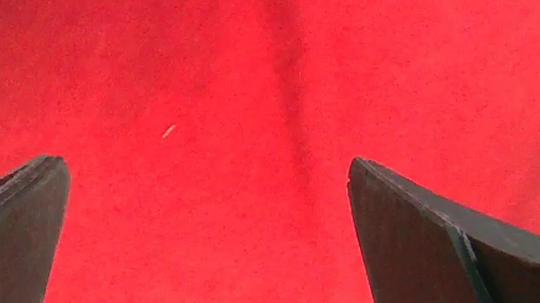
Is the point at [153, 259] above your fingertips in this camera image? no
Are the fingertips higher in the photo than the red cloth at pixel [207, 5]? no
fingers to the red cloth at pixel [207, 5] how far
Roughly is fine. approximately 137 millimeters
